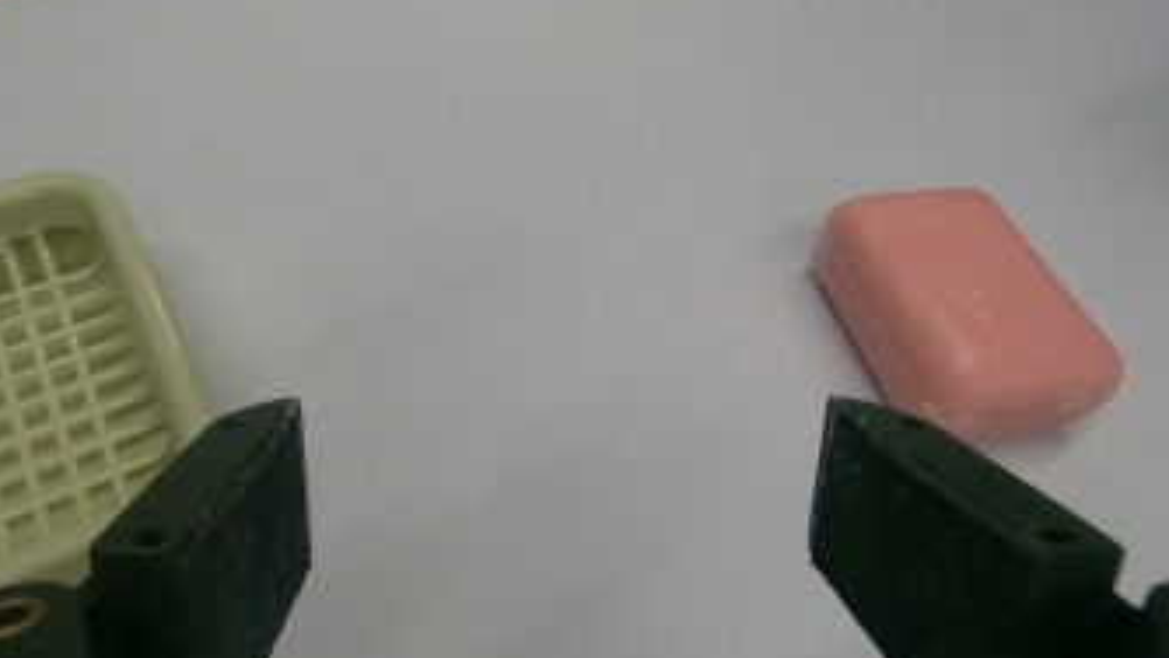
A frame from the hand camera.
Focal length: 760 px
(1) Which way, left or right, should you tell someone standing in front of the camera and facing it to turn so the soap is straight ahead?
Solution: Left.
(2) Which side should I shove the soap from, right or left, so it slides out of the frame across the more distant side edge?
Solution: Right.
